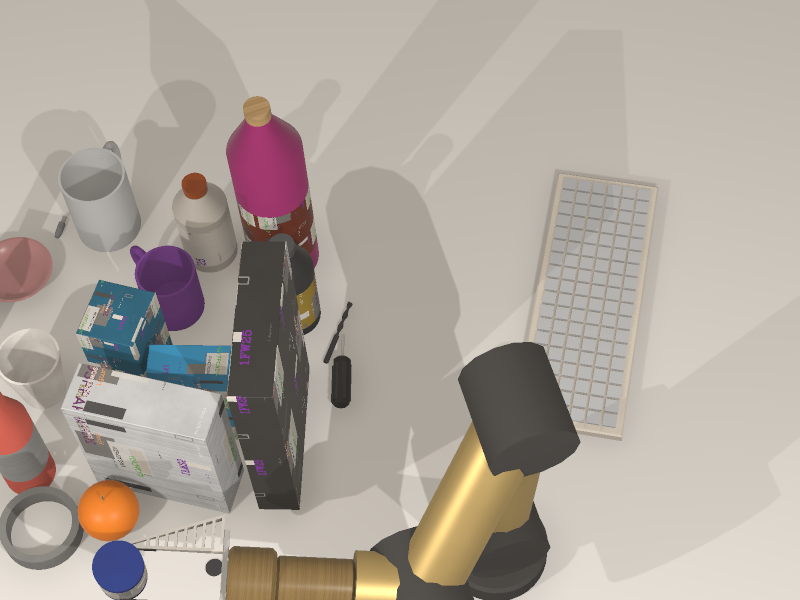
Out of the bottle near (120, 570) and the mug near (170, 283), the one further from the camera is the mug.
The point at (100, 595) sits 1.81 metres from the camera.
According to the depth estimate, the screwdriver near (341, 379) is 1.91 metres from the camera.
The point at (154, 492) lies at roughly 1.85 metres from the camera.
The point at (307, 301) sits 1.91 metres from the camera.
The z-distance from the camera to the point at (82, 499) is 1.81 metres.
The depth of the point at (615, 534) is 1.82 metres.
